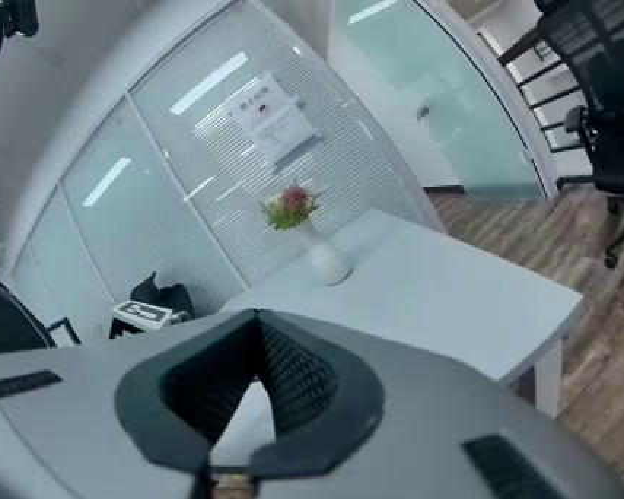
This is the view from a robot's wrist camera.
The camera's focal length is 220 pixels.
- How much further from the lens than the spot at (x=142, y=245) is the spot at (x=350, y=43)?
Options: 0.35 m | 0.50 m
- 0.35 m
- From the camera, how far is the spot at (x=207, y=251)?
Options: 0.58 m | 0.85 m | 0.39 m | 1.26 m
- 1.26 m
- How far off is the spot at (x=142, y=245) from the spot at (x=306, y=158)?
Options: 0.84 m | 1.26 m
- 1.26 m
